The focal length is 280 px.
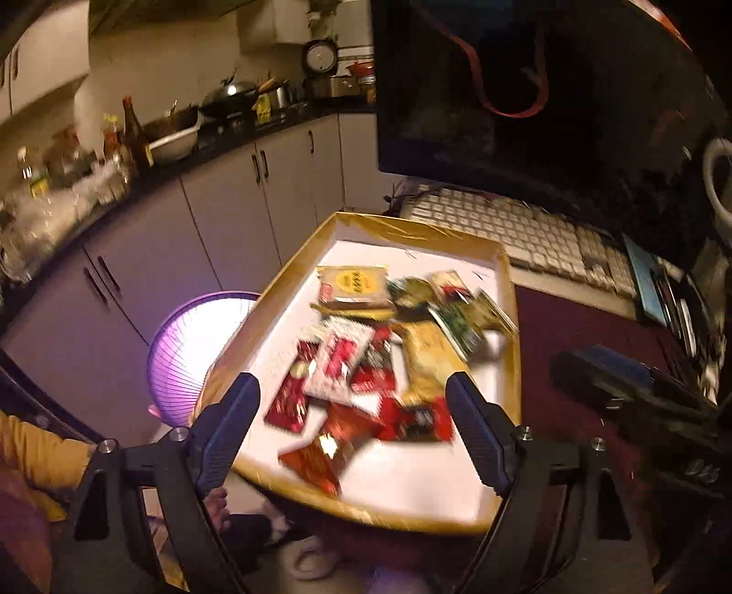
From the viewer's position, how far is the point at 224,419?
3.14 inches

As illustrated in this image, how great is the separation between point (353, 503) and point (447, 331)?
15.6 centimetres

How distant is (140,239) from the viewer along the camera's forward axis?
2.116ft

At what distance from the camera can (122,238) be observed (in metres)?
0.585

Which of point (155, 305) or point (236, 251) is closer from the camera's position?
point (155, 305)

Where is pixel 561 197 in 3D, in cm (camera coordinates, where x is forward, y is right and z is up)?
(35.7, 34.8, 17.4)

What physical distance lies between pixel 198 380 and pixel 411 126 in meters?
0.630

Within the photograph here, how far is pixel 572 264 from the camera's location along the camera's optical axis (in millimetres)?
317

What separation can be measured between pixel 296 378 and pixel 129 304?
2.517 feet

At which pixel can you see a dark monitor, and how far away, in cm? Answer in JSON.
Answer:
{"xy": [525, 92], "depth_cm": 26.0}

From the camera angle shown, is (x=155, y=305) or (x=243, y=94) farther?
(x=243, y=94)

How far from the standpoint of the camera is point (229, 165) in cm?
89.1

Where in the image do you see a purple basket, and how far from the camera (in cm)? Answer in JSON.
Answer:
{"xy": [192, 347], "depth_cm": 50.5}

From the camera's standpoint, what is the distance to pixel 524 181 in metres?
0.371

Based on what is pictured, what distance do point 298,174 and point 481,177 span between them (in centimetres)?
111.1

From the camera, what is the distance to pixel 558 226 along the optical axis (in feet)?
1.188

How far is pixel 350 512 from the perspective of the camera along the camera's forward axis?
0.414ft

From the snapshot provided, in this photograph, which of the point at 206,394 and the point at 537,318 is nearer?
the point at 206,394

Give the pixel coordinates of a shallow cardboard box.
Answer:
(302, 249)

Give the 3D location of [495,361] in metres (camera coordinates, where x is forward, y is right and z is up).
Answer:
(0.238, 0.133, -0.058)
